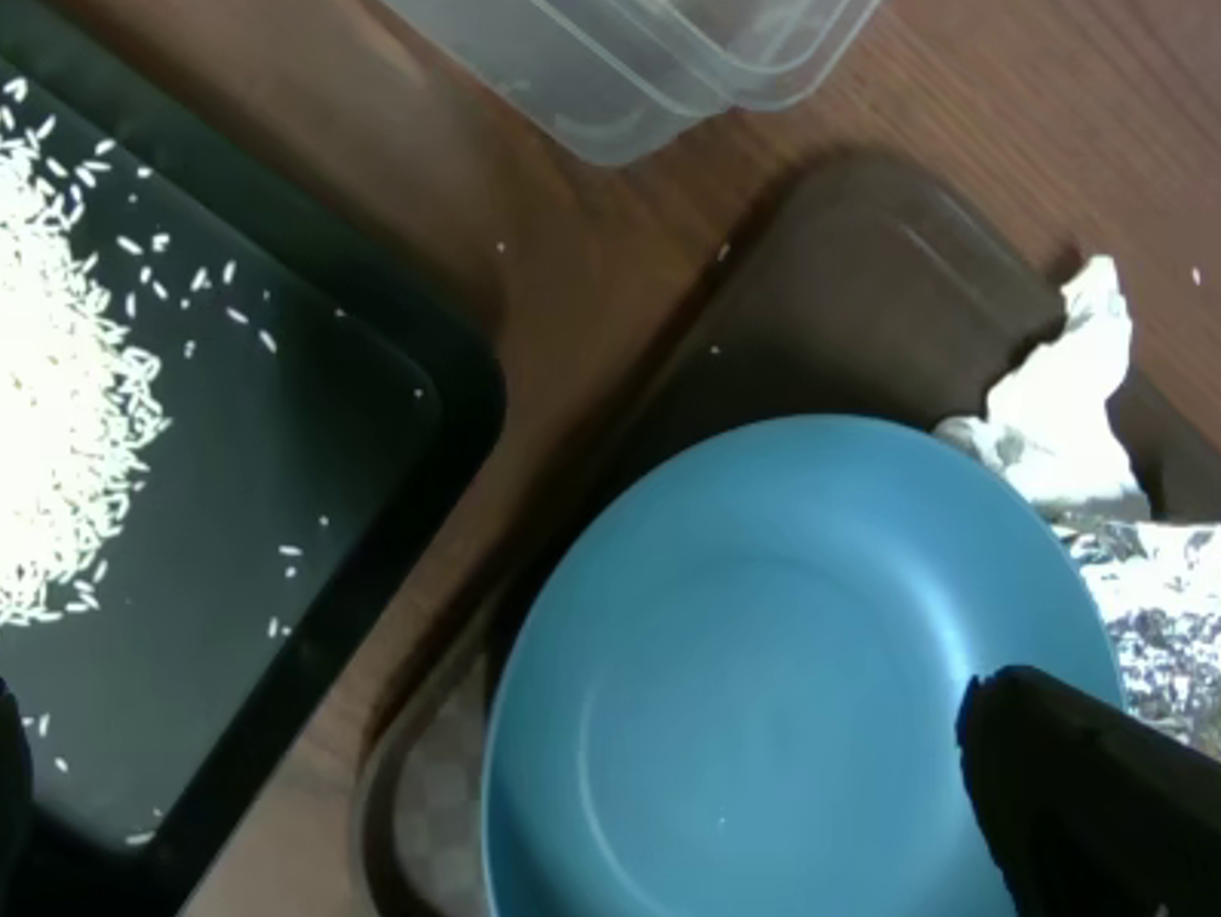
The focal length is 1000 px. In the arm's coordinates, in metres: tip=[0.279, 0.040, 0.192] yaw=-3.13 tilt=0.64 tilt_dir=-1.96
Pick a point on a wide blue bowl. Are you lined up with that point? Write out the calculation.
Wide blue bowl: at (820, 571)
Going straight down, the gripper lands at: (286, 575)
Offset right in the image ≈ 0.170 m
Offset up in the image ≈ 0.000 m
Image right, in the arm's axes = (cos(yaw), sin(yaw)) = (cos(-3.13), sin(-3.13)) = (-1.000, -0.012)
Image up, in the arm's axes = (-sin(yaw), cos(yaw)) = (0.012, -1.000)
Move = offset right × image right + offset up × image up = 0.170 × (-1.000, -0.012) + 0.000 × (0.012, -1.000) = (-0.170, -0.002) m
Target = tip + move = (0.279, 0.040) + (-0.170, -0.002) = (0.109, 0.038) m
Distance to move = √((-0.170)² + (-0.002)²) = 0.170 m
Lined up (within 0.02 m)? 0.170 ≥ 0.02, so no
